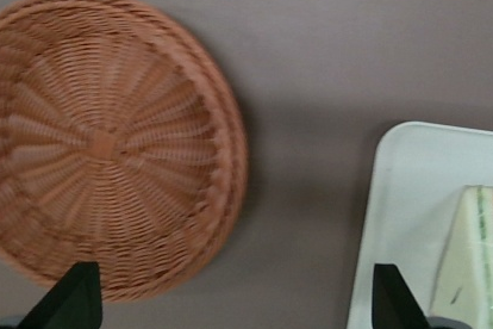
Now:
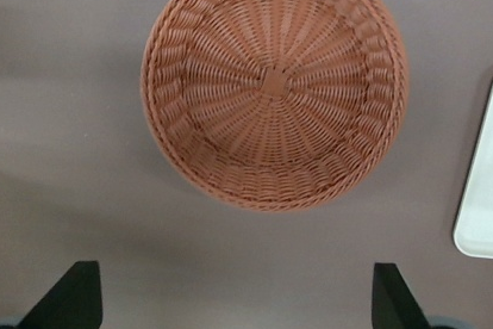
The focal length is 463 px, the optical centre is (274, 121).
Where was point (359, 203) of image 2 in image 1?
[225, 293]
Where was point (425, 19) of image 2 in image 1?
[286, 68]
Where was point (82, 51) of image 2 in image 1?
out of view
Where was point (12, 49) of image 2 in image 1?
out of view
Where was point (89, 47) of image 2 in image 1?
out of view
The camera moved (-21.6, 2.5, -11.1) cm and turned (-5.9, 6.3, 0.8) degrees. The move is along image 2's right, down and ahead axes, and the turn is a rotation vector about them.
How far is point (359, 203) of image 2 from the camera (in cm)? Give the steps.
Same point in image 1: (225, 293)
Lens distortion: small
With the camera's turn undone = (225, 293) rotated by (5.9, -6.3, -0.8) degrees = (177, 244)
Parallax in x = 177 - 359 = -182 px
Pixels from centre = 177 - 274 = -97 px
Depth = (focal length * move right - pixels from centre * move ahead) / parallax = (463 * (-21.6) - (-97) * (-11.1)) / (-182) = (-10000.8 - 1076.7) / (-182) = -11077.5 / (-182) = 60.9 cm
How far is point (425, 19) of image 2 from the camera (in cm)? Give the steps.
Same point in image 1: (286, 68)
Lens distortion: small
With the camera's turn undone = (286, 68) rotated by (5.9, -6.3, -0.8) degrees = (234, 19)
Parallax in x = 234 - 425 = -191 px
Pixels from centre = 234 - 274 = -40 px
Depth = (focal length * move right - pixels from centre * move ahead) / parallax = (463 * (-21.6) - (-40) * (-11.1)) / (-191) = (-10000.8 - 444) / (-191) = -10444.8 / (-191) = 54.7 cm
